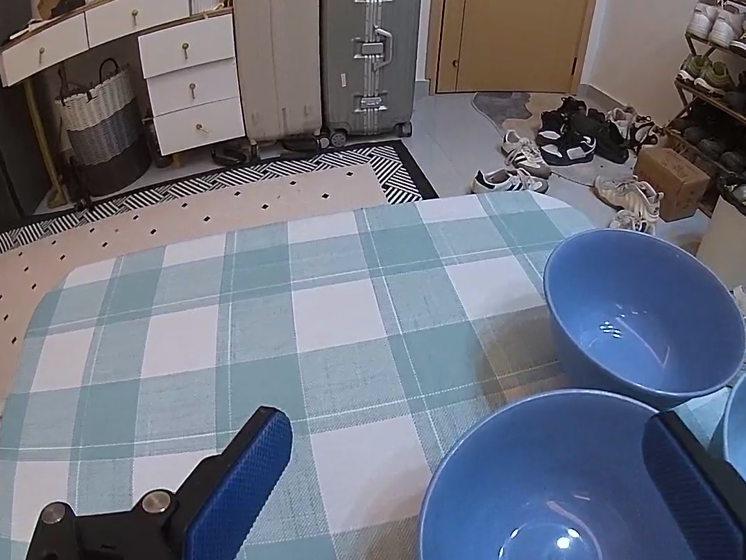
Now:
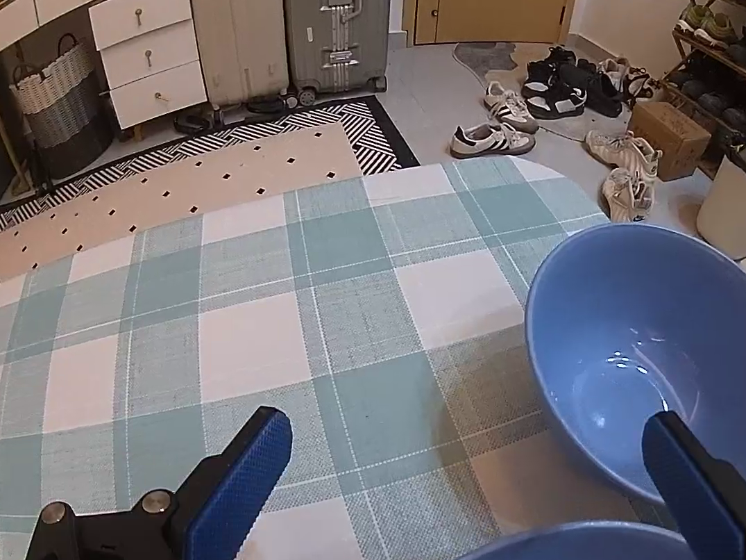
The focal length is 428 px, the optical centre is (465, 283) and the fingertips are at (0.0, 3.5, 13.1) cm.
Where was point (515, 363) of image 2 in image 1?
[538, 330]
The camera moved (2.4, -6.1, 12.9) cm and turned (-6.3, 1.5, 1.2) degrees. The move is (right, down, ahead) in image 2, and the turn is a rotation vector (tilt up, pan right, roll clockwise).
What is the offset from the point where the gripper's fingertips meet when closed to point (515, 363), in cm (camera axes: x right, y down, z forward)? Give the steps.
In image 1: (538, 330)
Lens distortion: small
With the camera's turn undone = (538, 330) rotated by (6.3, -1.5, -1.2) degrees = (527, 281)
Parallax in y = 281 - 363 = -82 px
Pixels from centre = 281 - 283 = -2 px
Depth = (focal length * move down - pixels from centre * move ahead) / parallax = (428 * (-6.1) - (-2) * 12.9) / (-82) = (-2610.8 - (-25.8)) / (-82) = -2585 / (-82) = 31.5 cm
Right of the camera = (x - centre x) * depth / focal length = (515 - 465) * 31.5 / 428 = 3.7 cm
Down from the camera = (y - centre y) * depth / focal length = (363 - 283) * 31.5 / 428 = 5.9 cm
Offset = (right, down, depth) - fingertips = (3.7, 5.9, 31.5) - (0.0, 3.5, 13.1) = (3.7, 2.4, 18.4) cm
If I closed now, would that point be between the fingertips? no
